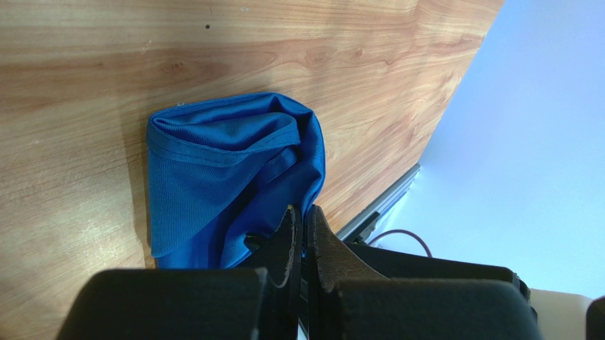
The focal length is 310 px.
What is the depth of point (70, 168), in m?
0.101
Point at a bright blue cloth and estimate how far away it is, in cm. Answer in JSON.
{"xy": [236, 145], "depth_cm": 13.7}
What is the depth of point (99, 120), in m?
0.100
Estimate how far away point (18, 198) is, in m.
0.094
